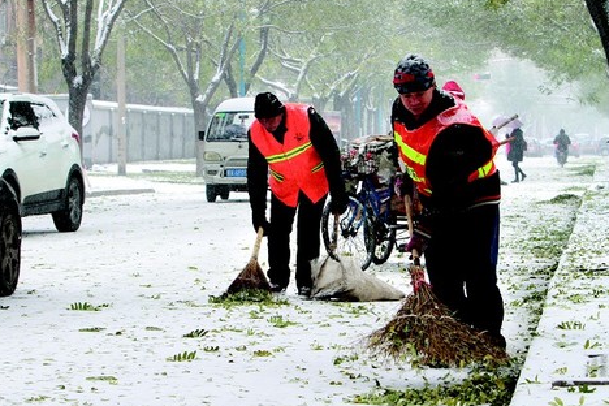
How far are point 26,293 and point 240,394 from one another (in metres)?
5.71

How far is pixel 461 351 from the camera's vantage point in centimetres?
875

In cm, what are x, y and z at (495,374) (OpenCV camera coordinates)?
(95, 85, 851)

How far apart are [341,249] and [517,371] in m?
7.16

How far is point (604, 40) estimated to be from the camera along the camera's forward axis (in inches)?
1020

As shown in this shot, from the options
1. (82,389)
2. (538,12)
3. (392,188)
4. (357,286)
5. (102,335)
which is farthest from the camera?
(538,12)

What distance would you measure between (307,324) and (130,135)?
60.6 meters

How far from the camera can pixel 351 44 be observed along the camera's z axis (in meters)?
66.8

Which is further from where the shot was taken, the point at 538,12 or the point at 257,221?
the point at 538,12

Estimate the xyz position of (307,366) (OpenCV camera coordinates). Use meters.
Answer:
(0.02, 0.86, 9.04)

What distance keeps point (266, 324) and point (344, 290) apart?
1660mm

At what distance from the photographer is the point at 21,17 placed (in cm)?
5335

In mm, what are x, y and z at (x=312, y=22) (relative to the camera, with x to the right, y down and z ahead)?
(300, -6400, 60765)

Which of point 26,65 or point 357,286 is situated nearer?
point 357,286

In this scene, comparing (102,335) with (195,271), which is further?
(195,271)

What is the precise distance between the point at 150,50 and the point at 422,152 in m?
53.7

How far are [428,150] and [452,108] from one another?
0.25 meters

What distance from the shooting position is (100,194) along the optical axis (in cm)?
3625

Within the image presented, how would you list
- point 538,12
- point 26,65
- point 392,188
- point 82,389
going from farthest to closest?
point 538,12 > point 26,65 > point 392,188 > point 82,389

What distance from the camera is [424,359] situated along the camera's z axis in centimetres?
875

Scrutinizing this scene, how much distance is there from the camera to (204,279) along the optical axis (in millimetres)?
14764

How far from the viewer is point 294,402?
7.82 metres

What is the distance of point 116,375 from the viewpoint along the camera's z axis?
8.66 m
